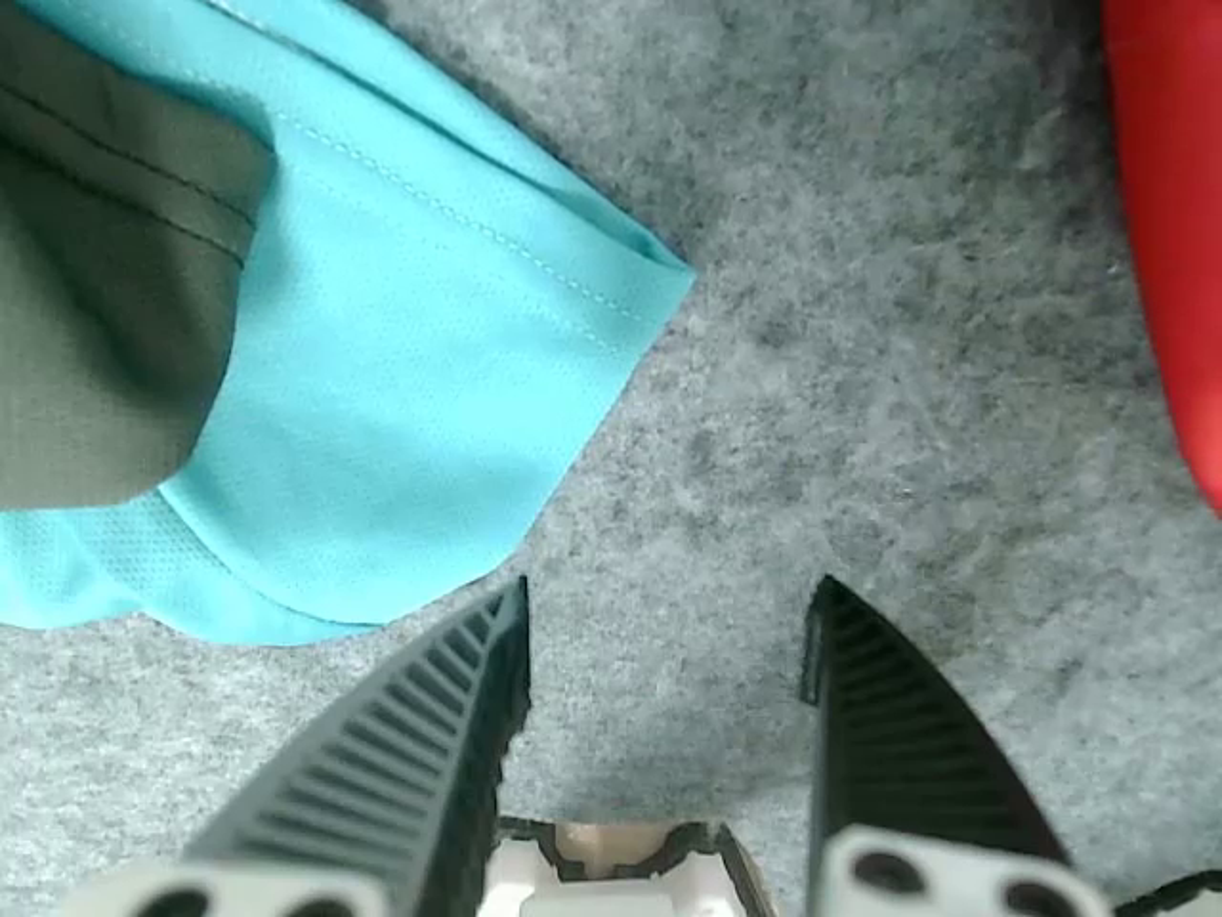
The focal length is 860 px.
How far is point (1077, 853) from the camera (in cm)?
27.0
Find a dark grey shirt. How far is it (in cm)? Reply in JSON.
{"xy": [105, 325], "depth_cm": 11.9}
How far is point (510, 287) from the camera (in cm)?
14.8
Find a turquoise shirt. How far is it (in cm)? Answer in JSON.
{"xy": [384, 365], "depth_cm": 15.5}
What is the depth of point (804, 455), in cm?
17.8
